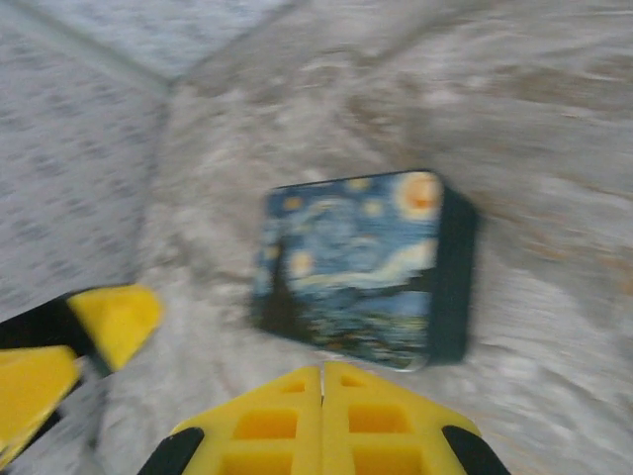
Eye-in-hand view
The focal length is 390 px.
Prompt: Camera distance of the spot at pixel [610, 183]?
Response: About 242mm

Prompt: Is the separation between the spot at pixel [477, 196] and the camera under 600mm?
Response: Yep

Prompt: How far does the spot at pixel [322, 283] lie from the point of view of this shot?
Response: About 289mm

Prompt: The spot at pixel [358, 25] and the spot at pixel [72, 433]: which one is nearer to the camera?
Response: The spot at pixel [358, 25]

